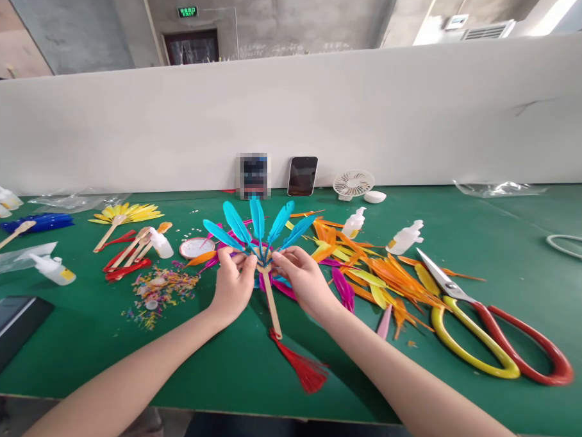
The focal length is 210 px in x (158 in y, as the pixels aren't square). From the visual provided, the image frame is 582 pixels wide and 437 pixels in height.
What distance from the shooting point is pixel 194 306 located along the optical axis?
30.3 cm

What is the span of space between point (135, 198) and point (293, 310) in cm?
61.2

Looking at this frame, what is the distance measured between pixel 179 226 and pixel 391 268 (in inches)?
17.97

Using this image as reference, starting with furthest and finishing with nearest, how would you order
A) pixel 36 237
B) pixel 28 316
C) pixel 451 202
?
pixel 451 202
pixel 36 237
pixel 28 316

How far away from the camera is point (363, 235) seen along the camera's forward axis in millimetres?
526

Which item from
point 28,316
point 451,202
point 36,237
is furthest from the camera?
point 451,202

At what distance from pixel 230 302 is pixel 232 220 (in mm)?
149

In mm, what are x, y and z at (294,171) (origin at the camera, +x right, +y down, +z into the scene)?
(15, -379, 1317)

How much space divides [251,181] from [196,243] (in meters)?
0.29

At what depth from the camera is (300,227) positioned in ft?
1.15

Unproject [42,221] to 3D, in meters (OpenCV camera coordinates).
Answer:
(-0.680, 0.013, 0.406)

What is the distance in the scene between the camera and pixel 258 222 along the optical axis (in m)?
0.33

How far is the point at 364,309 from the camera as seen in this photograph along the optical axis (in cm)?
35.4

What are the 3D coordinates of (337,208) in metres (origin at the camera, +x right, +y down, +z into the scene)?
(0.117, -0.036, 0.621)

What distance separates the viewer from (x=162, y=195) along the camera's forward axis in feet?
1.96

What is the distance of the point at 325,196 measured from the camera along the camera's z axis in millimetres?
685

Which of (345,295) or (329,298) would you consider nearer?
(329,298)

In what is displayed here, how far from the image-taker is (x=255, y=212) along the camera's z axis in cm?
33.4

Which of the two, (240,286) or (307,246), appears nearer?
(240,286)

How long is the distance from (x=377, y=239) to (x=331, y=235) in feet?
0.32

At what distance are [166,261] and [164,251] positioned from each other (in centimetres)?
3.3

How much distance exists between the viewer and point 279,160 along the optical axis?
0.67m
